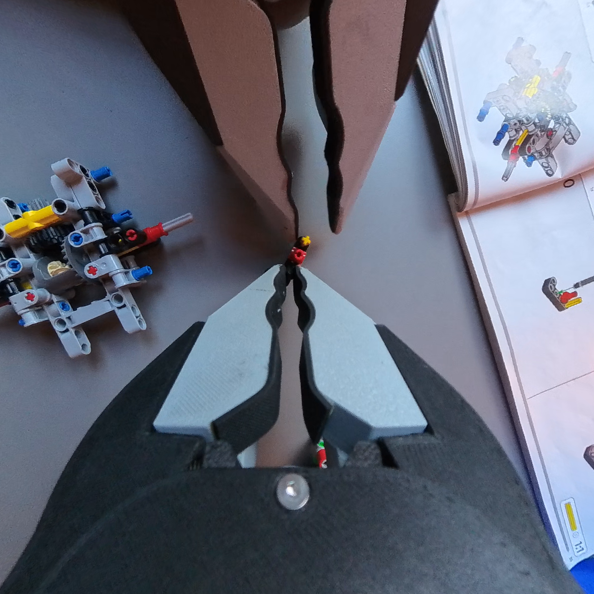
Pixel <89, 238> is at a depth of 13.2 cm.
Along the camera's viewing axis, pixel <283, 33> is 15.3 cm out.
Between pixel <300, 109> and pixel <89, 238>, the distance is 12.9 cm.
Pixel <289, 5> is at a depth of 11.1 cm.
